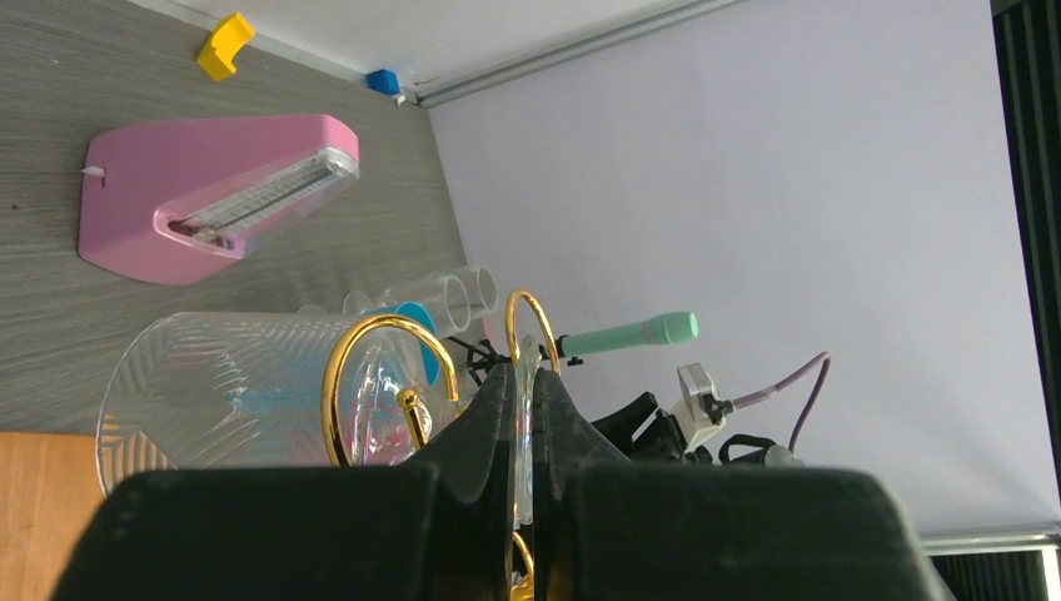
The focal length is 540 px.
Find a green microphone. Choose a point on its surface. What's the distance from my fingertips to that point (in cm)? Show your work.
Where the fingertips would meet: pixel (519, 368), depth ≈ 14.9 cm
Green microphone: pixel (668, 328), depth ≈ 74.7 cm
Ahead = object depth − fingertip depth = 74.7 − 14.9 = 59.8 cm
Right of the fingertips ≈ 19.4 cm
Down from the fingertips ≈ 1.9 cm
Straight-line distance = √(ahead² + right² + down²) = √(59.8² + 19.4² + 1.9²) = 62.9 cm
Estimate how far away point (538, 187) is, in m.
1.037
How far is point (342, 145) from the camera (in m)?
0.375
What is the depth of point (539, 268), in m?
1.065
